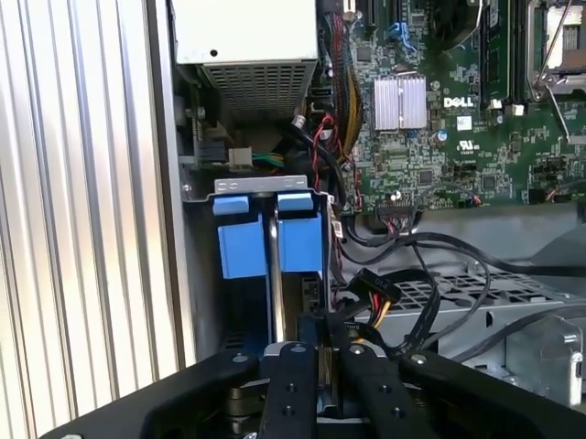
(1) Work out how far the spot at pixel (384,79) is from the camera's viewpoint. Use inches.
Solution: approximately 11.9 in
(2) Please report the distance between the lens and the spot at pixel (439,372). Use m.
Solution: approximately 0.100 m
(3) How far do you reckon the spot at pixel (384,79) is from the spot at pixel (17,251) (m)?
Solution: approximately 0.358 m
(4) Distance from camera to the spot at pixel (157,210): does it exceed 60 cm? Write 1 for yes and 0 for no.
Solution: 0
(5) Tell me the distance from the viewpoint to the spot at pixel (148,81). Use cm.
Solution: approximately 31.4 cm
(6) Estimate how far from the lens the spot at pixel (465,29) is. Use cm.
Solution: approximately 24.9 cm
